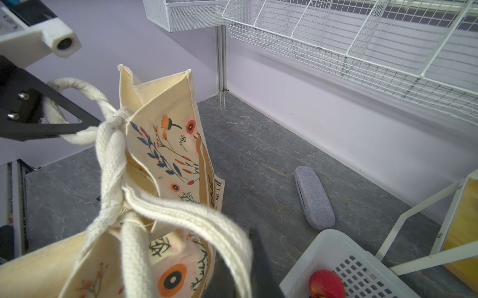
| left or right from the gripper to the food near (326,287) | right |
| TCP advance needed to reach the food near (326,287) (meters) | 0.078 |
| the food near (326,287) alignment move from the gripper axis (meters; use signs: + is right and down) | (0.136, 0.223) |
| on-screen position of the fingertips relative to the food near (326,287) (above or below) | above |
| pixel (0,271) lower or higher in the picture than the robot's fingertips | lower |
